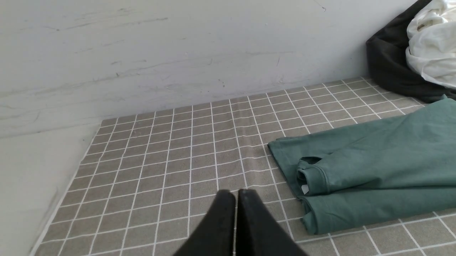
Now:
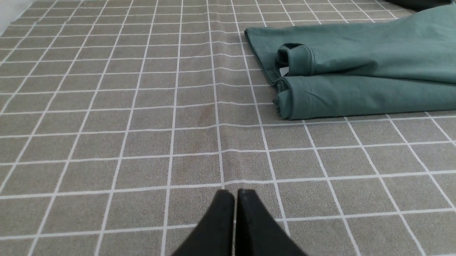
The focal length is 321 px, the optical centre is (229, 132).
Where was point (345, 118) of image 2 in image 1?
[364, 227]
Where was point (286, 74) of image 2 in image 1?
[307, 193]
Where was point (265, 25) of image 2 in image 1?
[284, 134]
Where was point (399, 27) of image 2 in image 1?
[398, 130]
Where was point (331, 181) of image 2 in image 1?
out of view
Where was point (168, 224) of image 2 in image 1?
out of view
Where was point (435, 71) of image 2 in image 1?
[433, 177]
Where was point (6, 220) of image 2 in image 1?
out of view
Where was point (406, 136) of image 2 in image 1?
[418, 240]
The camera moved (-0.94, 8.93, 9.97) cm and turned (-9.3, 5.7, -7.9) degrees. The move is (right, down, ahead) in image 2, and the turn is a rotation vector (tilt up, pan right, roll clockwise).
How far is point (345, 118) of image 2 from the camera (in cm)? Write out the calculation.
Match in image 1: (364, 227)
Lens distortion: small
Without the rotation = (364, 227) rotated by (9.3, -5.7, 7.9) degrees = (314, 185)
Parallax in y = 185 - 118 = 67 px
Pixels from centre = 185 - 132 = 53 px
Depth = (focal length * move down - pixels from centre * move ahead) / parallax = (321 * 8.93 - 53 * 9.97) / 67 = (2866.53 - 528.41) / 67 = 2338.12 / 67 = 34.9 cm
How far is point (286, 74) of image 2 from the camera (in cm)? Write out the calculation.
Match in image 1: (307, 193)
Lens distortion: small
Without the rotation = (307, 193) rotated by (9.3, -5.7, 7.9) degrees = (268, 147)
Parallax in y = 147 - 74 = 73 px
Pixels from centre = 147 - 132 = 15 px
Depth = (focal length * move down - pixels from centre * move ahead) / parallax = (321 * 8.93 - 15 * 9.97) / 73 = (2866.53 - 149.55) / 73 = 2716.98 / 73 = 37.2 cm
